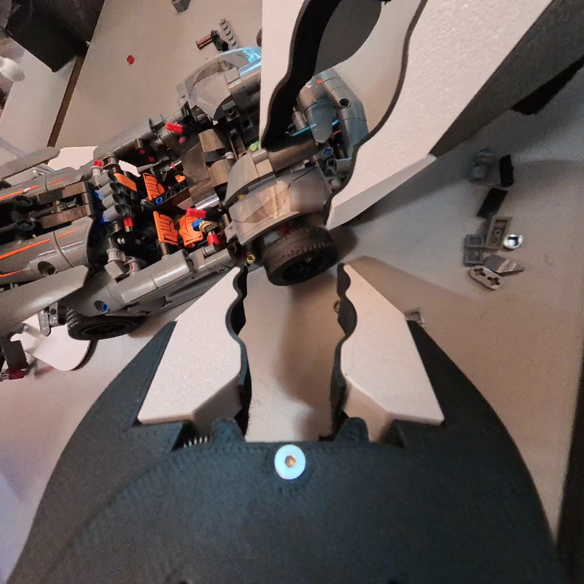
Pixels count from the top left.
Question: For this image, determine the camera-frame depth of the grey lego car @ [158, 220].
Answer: 164 millimetres.

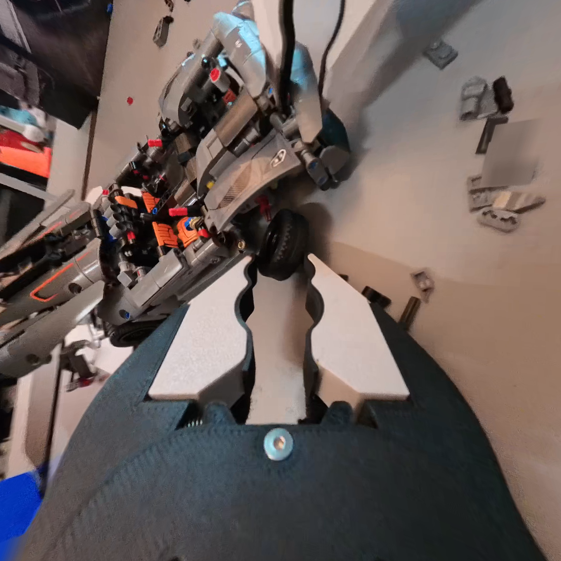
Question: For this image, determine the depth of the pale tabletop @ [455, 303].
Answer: 114 millimetres.

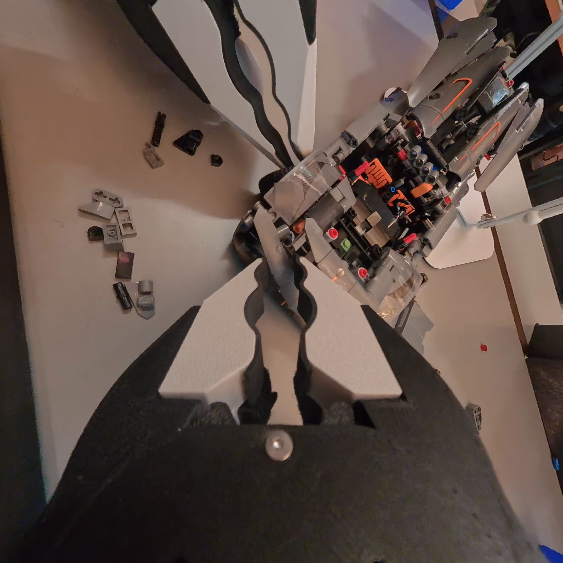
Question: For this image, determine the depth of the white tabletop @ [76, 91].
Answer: 144 millimetres.

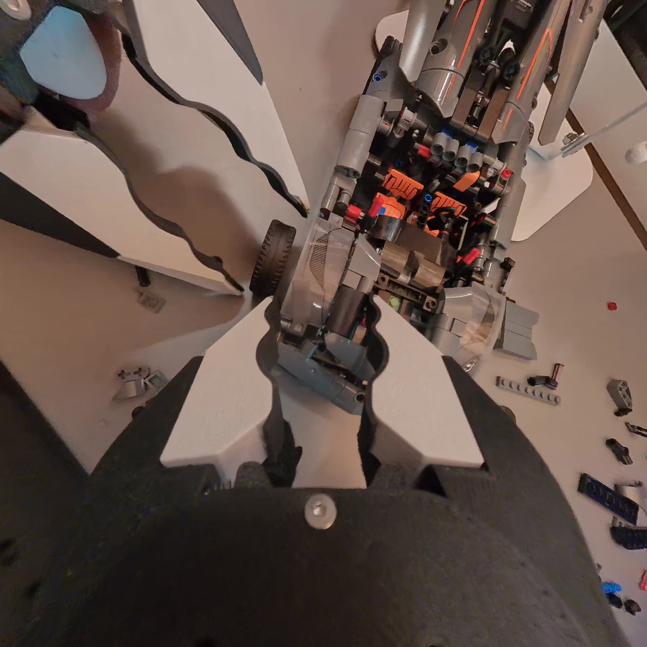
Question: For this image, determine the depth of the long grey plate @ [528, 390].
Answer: 217 millimetres.

